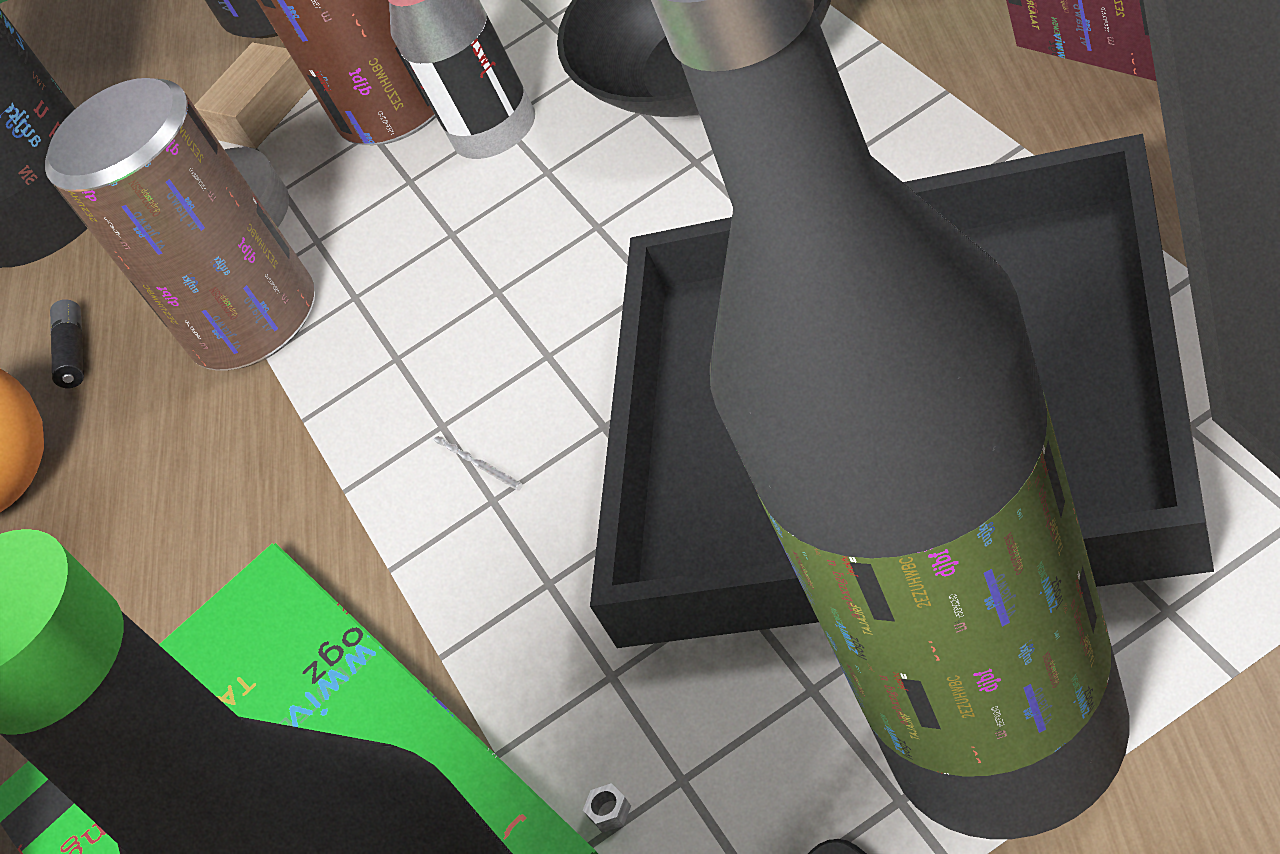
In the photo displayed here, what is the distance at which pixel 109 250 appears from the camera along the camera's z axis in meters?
0.746

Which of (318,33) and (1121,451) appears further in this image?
(318,33)

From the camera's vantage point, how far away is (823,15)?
2.506 feet

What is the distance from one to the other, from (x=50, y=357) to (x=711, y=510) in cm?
37.8

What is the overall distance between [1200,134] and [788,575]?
240 millimetres

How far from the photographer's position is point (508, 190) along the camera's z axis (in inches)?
31.97

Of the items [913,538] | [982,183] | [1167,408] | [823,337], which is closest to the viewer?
[823,337]

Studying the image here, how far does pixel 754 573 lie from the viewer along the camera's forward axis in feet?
1.938

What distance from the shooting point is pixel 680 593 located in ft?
1.955

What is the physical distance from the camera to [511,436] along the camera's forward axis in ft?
2.330

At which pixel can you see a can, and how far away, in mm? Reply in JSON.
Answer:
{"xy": [181, 222], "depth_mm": 731}

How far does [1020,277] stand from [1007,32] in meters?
0.150

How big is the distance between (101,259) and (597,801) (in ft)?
1.479

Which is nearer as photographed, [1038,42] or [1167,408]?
[1167,408]

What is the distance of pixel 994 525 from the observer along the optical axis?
0.423 meters

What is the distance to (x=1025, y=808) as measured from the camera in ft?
1.693

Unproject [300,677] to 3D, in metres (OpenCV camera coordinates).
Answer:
(-0.126, 0.093, 0.653)

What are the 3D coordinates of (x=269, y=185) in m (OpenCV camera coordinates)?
(-0.178, -0.116, 0.848)
